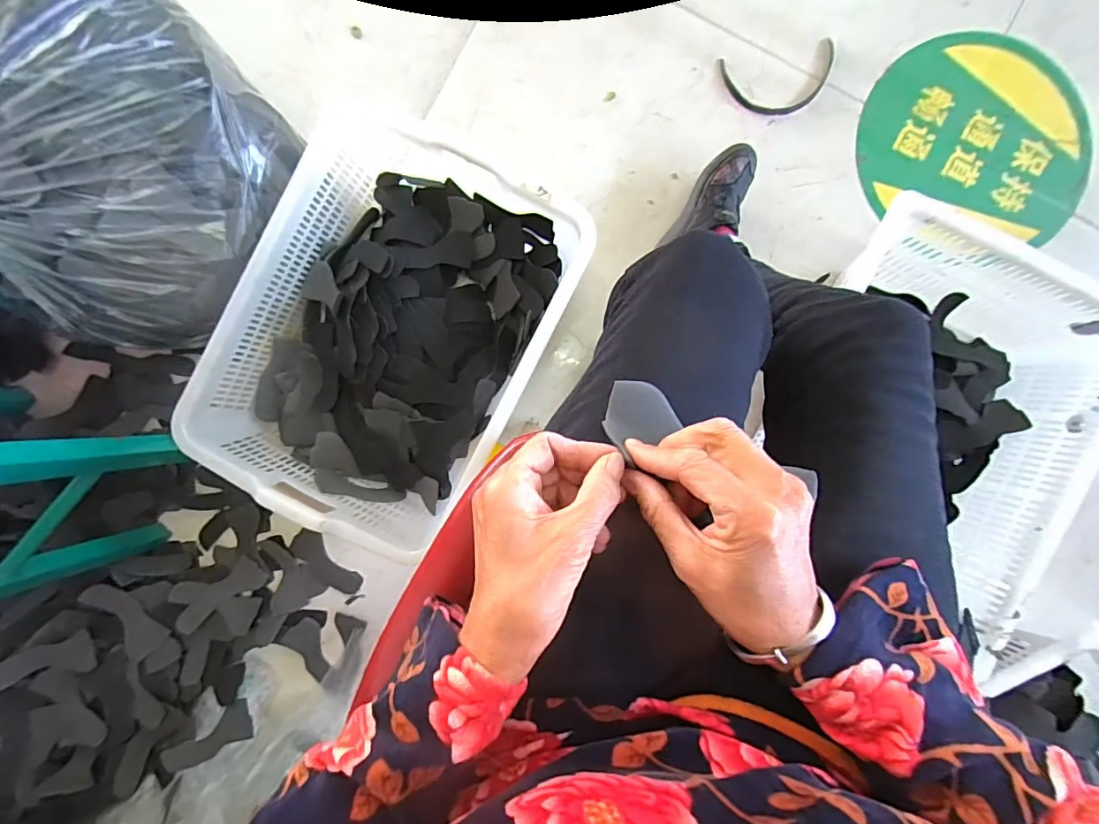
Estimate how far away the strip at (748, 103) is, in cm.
81.0
